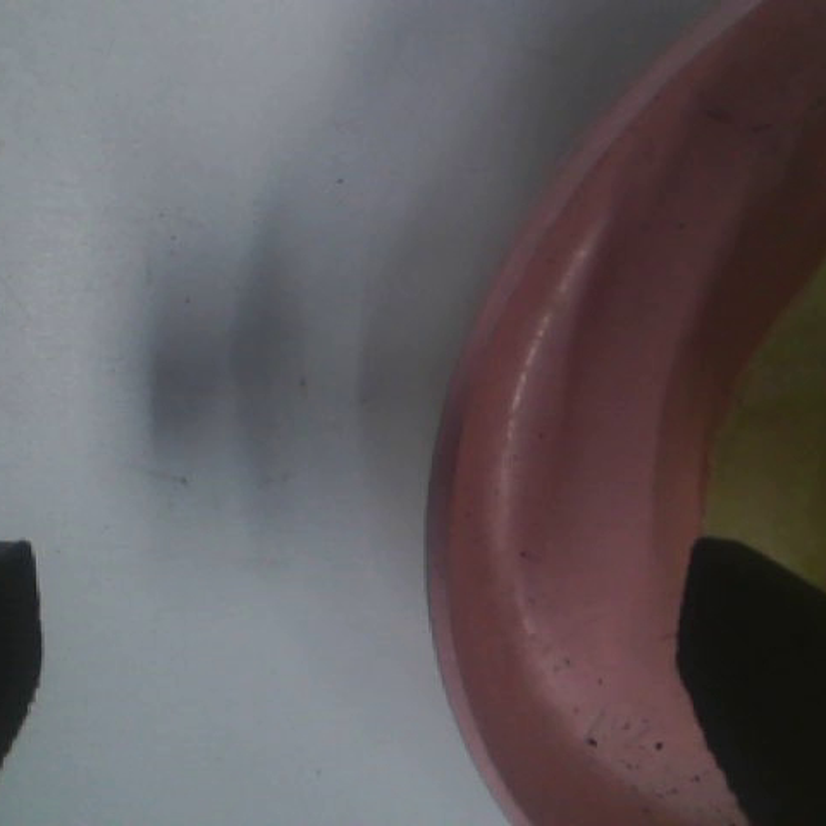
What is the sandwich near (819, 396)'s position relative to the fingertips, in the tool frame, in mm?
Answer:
right 74, up 20, forward 26
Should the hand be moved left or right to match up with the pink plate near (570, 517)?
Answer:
right
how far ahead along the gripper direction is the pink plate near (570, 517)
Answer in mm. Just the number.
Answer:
41
